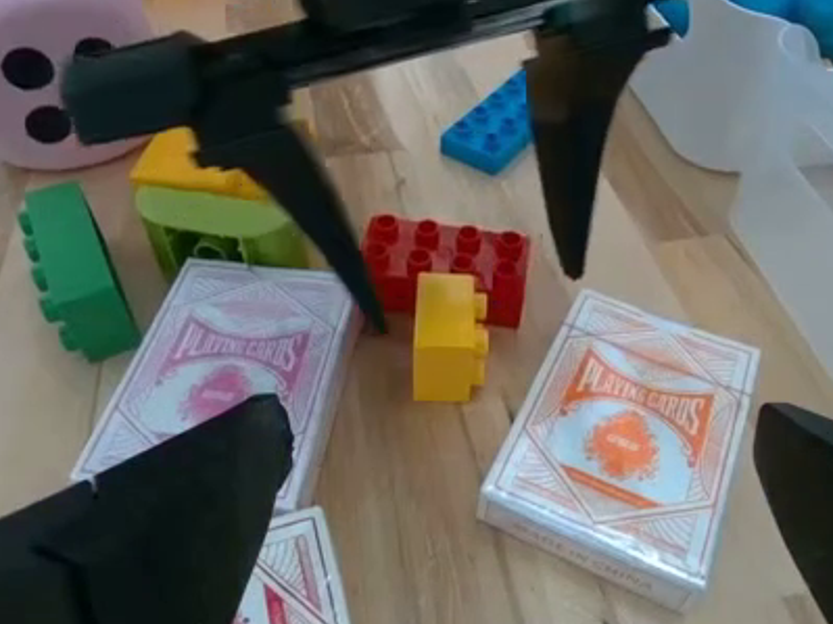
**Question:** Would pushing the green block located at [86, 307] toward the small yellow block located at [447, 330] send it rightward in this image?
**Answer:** yes

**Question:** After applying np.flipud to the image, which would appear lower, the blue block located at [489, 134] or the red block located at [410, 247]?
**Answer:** the blue block

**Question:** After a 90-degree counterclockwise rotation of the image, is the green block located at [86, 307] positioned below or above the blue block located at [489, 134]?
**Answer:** below

